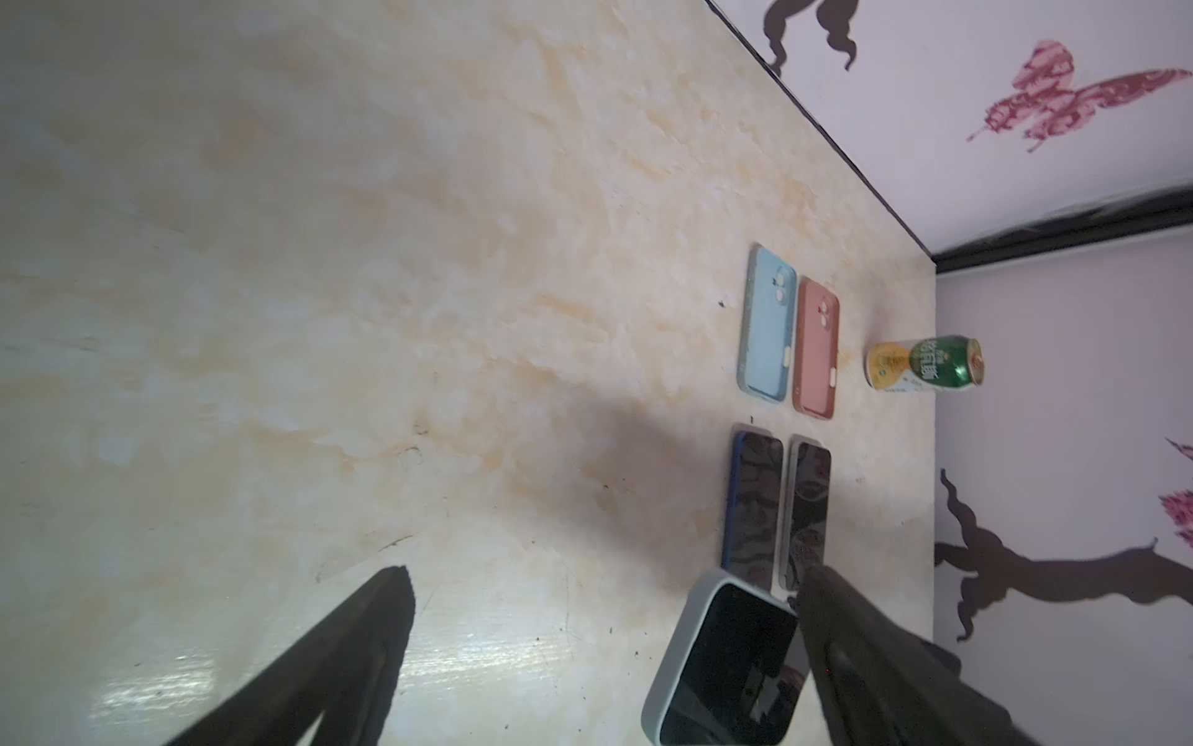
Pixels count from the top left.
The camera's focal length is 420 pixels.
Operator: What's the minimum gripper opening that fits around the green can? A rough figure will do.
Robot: 6 cm
